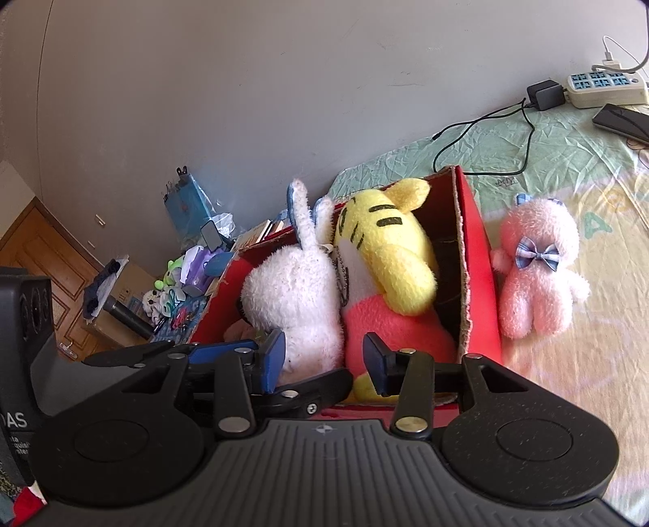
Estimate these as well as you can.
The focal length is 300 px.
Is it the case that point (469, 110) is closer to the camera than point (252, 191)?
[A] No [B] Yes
[B] Yes
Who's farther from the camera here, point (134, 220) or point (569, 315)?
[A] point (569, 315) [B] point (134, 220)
[B] point (134, 220)
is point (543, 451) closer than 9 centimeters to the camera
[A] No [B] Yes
[B] Yes
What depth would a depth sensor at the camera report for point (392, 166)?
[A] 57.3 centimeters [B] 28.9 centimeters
[A] 57.3 centimeters
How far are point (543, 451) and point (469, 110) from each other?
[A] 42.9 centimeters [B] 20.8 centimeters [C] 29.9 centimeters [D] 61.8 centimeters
[D] 61.8 centimeters
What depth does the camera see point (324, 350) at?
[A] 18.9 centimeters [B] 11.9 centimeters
[A] 18.9 centimeters
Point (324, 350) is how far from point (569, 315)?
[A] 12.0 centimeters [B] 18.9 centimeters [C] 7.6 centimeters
[B] 18.9 centimeters
